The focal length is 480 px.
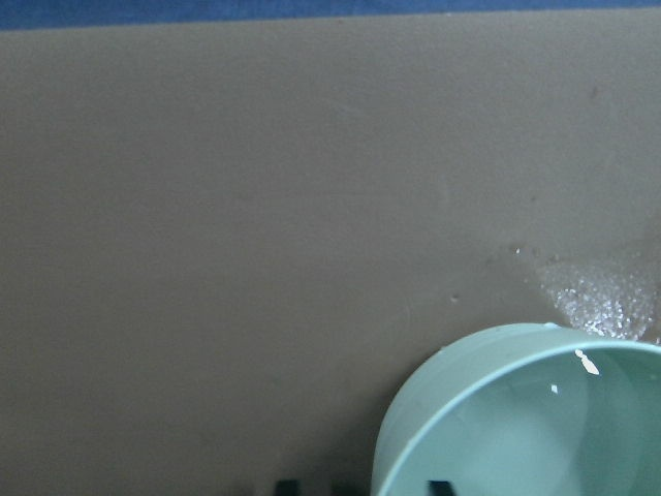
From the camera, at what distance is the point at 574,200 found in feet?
0.533

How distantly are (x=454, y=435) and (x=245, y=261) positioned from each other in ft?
0.313

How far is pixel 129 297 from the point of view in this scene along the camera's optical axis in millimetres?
153

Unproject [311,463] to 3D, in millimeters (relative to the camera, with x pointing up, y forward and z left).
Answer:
(-76, 171, 7)

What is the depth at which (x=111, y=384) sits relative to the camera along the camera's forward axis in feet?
0.518

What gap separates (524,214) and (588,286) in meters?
0.036

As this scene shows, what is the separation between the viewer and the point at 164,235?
0.494 ft

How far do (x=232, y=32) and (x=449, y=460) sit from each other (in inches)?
6.25

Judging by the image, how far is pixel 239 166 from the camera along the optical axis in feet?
0.490

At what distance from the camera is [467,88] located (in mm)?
152

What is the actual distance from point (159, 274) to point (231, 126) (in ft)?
0.170

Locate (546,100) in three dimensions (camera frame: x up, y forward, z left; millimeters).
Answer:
(49, 155, -70)

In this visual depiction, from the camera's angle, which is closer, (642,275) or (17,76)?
(17,76)

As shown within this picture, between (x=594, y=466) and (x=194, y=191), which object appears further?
(x=594, y=466)

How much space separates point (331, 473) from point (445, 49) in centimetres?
14.9

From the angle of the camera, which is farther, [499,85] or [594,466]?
[594,466]

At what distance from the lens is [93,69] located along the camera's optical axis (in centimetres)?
14.0

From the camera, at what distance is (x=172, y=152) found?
14.6cm

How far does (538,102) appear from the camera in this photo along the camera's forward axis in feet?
0.509

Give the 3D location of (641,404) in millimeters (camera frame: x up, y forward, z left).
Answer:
(-53, 164, -107)
